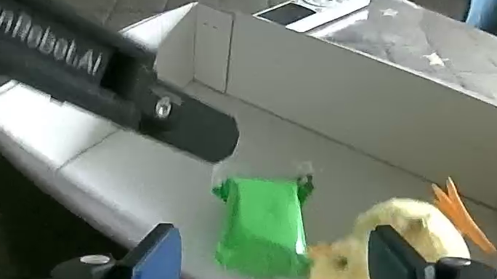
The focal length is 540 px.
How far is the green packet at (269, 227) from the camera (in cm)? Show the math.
True size: about 3.9 cm
Endpoints: (221, 229), (303, 226)
Size in pixels = sqrt((303 - 221)^2 + (229 - 226)^2) = 82 px
Depth = focal length * true size / size in pixels = 540 * 3.9 / 82 = 25.7 cm
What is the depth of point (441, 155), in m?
0.323
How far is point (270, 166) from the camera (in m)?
0.335
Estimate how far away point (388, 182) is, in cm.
33.2
